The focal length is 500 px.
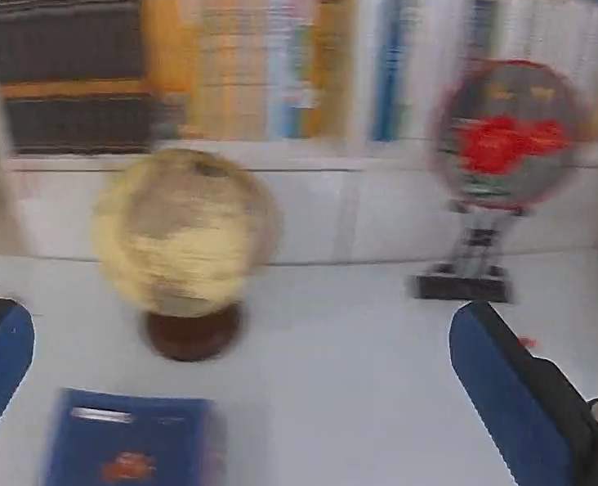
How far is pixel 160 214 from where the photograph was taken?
1.565 feet

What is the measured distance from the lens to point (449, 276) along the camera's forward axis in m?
0.72

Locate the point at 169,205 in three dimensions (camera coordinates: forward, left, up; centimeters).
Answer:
(47.9, 12.6, 3.5)

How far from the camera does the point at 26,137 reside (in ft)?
2.00

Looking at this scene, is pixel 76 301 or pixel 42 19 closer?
pixel 42 19

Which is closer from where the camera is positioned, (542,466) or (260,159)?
(542,466)

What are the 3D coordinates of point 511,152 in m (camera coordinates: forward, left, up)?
(0.576, -0.265, 0.102)

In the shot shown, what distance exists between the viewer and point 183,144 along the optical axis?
0.67 meters

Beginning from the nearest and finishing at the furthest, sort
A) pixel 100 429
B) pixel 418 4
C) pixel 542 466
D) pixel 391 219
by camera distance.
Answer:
pixel 542 466 → pixel 100 429 → pixel 418 4 → pixel 391 219

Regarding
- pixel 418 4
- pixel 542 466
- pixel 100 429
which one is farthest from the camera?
pixel 418 4

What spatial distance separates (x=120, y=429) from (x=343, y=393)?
0.27m

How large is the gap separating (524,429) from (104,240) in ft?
1.59

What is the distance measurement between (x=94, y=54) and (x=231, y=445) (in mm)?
494

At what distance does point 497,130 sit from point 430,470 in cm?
40.3

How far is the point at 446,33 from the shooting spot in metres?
0.59

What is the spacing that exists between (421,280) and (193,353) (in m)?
0.34

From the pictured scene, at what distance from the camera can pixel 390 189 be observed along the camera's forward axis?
696 millimetres

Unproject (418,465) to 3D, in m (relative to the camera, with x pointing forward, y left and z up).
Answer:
(0.533, -0.142, -0.261)

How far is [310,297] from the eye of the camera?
2.380ft

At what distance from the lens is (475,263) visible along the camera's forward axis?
70.3 centimetres

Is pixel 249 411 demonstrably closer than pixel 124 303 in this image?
Yes

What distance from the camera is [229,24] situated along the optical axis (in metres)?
0.57

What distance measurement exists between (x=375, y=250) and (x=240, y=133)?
10.78 inches
